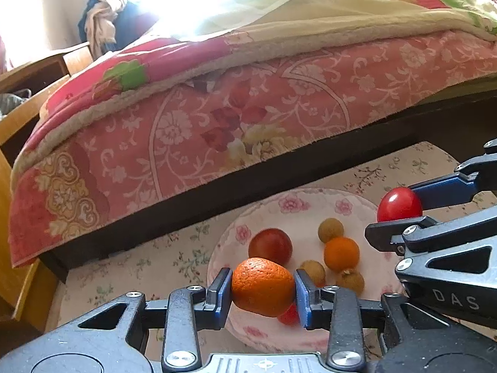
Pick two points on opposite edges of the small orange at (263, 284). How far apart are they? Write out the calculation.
Actual size ~ 2.7 cm
Edges: (255, 312), (270, 261)
Size in the image = sqrt((270 - 255)**2 + (312 - 261)**2) = 53 px
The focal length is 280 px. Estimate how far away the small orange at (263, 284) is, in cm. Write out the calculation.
Distance = focal length * actual size / size in the image = 280 * 2.7 / 53 = 14.3 cm
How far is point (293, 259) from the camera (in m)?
0.279
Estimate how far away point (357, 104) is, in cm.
32.1
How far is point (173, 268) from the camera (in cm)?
31.5
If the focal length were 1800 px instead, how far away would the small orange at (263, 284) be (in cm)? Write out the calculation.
Distance = focal length * actual size / size in the image = 1800 * 2.7 / 53 = 91.7 cm
